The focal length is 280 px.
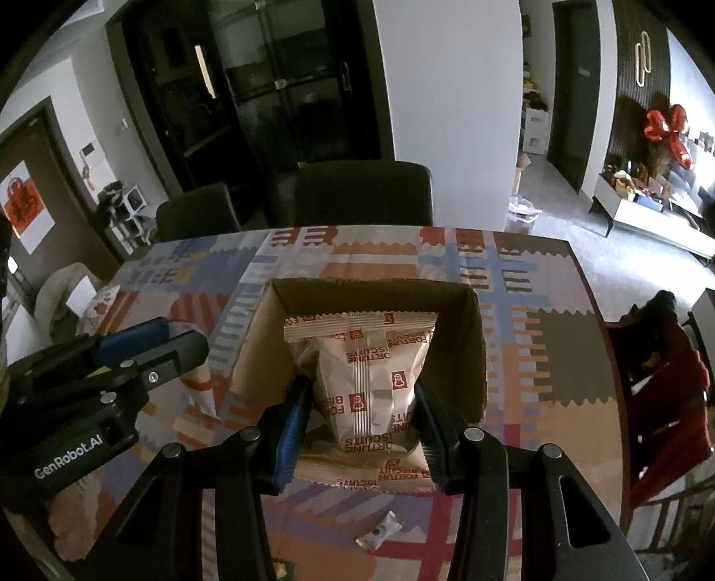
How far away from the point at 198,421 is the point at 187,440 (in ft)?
0.134

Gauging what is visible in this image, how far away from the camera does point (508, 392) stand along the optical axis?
33.3 cm

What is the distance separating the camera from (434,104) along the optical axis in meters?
0.915

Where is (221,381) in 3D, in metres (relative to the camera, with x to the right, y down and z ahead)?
(-0.235, 0.123, 0.410)

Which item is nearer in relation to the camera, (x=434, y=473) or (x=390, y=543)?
(x=434, y=473)

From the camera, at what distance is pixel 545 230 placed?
1.606 metres

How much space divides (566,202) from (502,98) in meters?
1.587

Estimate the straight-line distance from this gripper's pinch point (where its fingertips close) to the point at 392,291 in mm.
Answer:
175

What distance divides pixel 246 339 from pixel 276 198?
1589 millimetres

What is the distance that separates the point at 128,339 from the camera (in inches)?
4.62

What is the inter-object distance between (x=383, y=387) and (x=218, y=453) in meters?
0.060

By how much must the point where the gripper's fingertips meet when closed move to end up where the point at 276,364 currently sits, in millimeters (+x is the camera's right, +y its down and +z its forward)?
(-108, 33, 199)

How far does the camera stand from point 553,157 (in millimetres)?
2291

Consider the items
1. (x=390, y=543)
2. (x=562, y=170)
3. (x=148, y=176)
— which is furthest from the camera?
(x=562, y=170)

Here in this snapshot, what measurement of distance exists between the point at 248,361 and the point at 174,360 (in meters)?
0.168

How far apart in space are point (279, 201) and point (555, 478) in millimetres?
1835

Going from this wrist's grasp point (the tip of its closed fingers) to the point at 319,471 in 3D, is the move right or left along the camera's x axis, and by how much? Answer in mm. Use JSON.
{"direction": "left", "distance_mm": 18}

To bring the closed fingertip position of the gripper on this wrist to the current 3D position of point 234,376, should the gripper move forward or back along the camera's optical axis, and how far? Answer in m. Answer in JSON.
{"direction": "forward", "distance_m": 0.112}

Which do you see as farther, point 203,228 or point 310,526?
point 203,228

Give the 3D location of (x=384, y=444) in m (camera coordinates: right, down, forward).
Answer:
(0.008, 0.049, 0.090)

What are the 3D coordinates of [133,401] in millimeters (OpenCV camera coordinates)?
(-84, 34, 71)

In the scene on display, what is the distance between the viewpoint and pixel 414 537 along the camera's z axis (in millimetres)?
237

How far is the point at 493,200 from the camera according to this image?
1.235 metres

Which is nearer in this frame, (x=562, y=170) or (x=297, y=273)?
(x=297, y=273)

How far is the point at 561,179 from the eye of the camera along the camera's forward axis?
207.9 cm

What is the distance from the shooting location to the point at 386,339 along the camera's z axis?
0.108 m

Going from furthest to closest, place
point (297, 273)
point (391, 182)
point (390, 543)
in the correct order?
point (391, 182) > point (297, 273) > point (390, 543)
